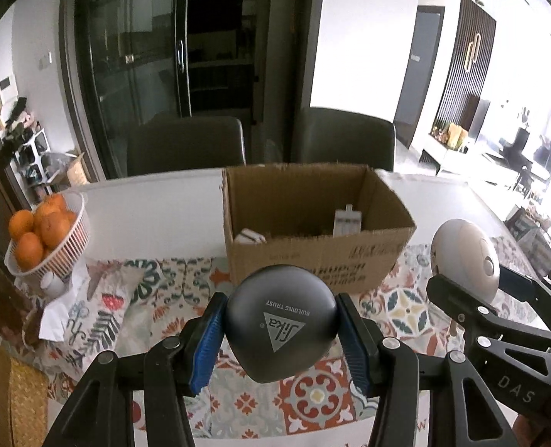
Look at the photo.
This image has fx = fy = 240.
Input: Estimate the distance from the camera to the point at (309, 267). In inches, please. Return JSON.
Output: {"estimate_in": 10.7}
Input: Depth of the point at (189, 106) from the viewer (inches)? Return JSON.
Output: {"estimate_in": 50.3}
Input: farther from camera: the point at (420, 373) or the point at (190, 227)? Return JSON.
Output: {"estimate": "point at (190, 227)"}
